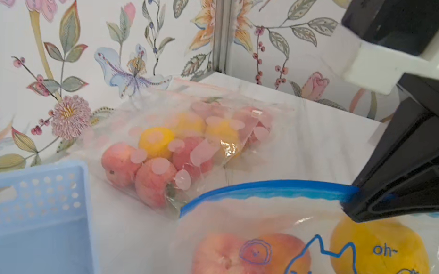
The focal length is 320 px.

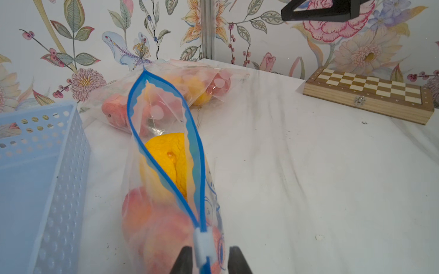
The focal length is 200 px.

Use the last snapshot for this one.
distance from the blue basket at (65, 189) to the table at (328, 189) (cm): 33.7
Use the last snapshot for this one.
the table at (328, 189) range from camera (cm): 28.9
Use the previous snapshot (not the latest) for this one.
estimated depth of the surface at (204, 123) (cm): 51.4
